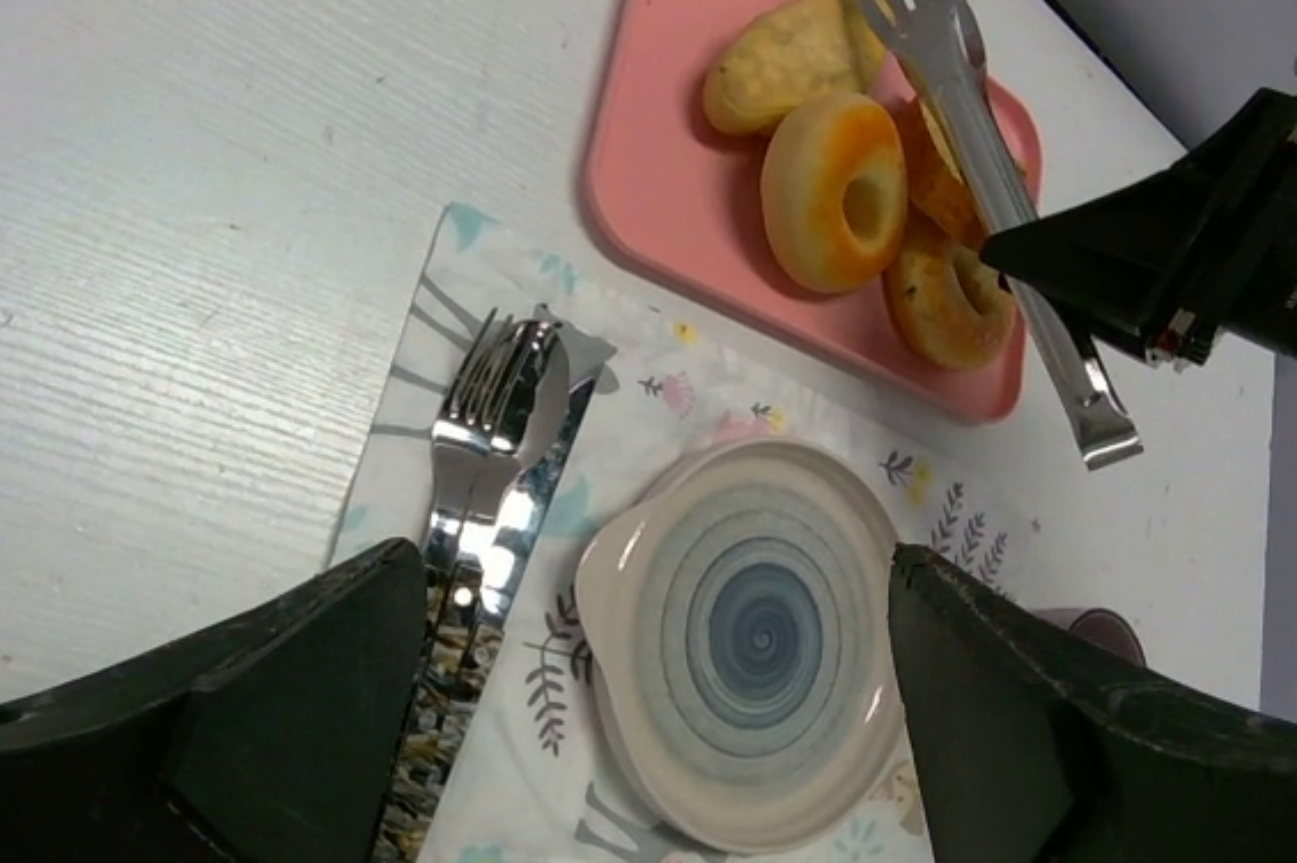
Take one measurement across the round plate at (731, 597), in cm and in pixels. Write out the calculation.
Real size ≈ 18.0 cm
Edges: (731, 445), (746, 851)
Size in the image = sqrt((746 - 731)^2 + (851 - 445)^2) = 406 px
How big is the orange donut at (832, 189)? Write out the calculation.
Real size ≈ 9.1 cm
Edges: (821, 100), (848, 291)
Size in the image = sqrt((848 - 821)^2 + (291 - 100)^2) = 193 px
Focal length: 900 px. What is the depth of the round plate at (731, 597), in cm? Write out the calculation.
Distance from the camera = focal length * real size / size in the image = 900 * 18.0 / 406 = 39.9 cm
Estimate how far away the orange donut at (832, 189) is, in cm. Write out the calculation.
Distance from the camera = focal length * real size / size in the image = 900 * 9.1 / 193 = 42.4 cm
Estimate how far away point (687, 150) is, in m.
0.431
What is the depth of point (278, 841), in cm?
9.4
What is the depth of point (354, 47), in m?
0.345
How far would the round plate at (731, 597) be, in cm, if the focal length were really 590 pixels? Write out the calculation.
Distance from the camera = focal length * real size / size in the image = 590 * 18.0 / 406 = 26.2 cm
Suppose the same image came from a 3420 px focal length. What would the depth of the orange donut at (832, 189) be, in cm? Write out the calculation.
Distance from the camera = focal length * real size / size in the image = 3420 * 9.1 / 193 = 161.3 cm
